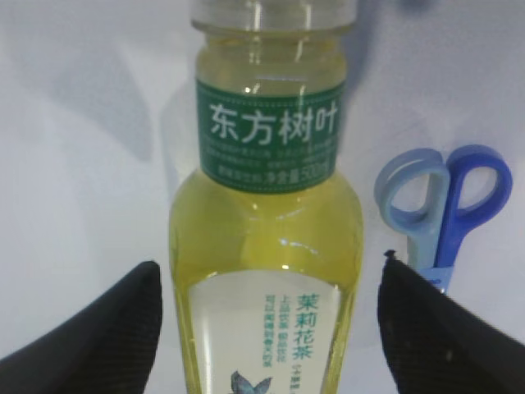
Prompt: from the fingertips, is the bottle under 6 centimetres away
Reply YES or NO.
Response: YES

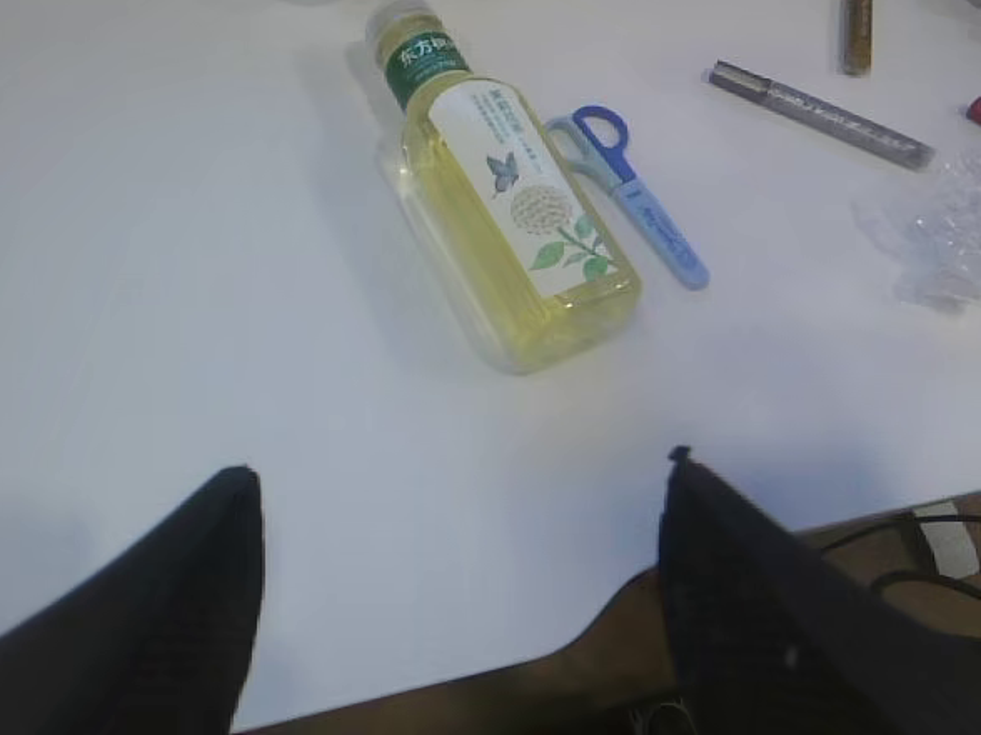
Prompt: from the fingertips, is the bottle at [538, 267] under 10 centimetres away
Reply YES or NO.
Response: NO

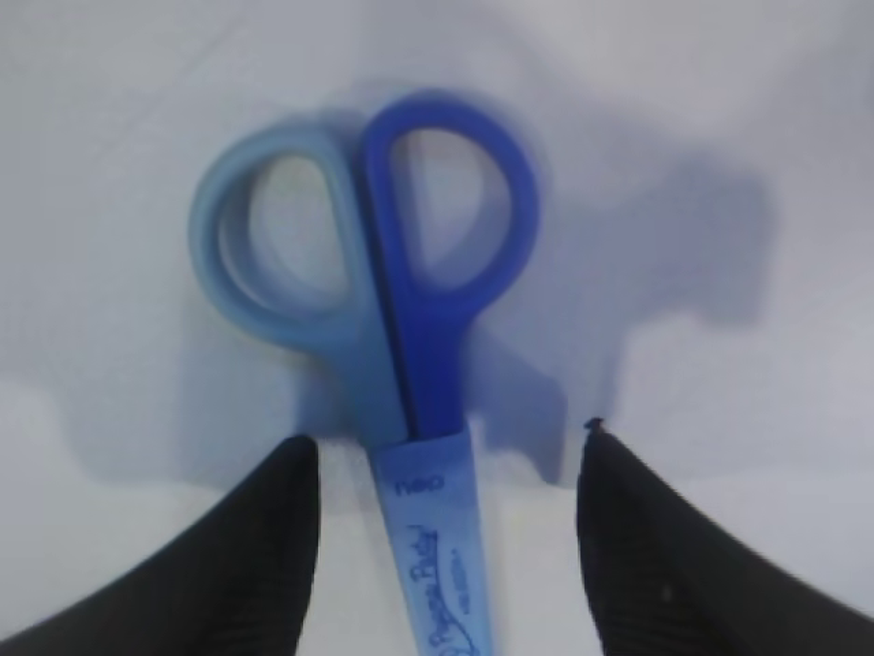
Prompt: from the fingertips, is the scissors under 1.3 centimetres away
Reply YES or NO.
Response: NO

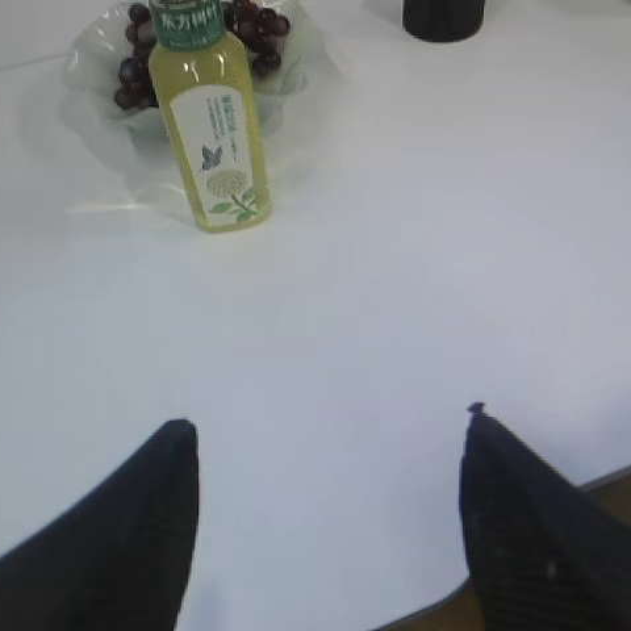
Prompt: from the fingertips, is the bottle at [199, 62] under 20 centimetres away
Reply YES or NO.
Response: NO

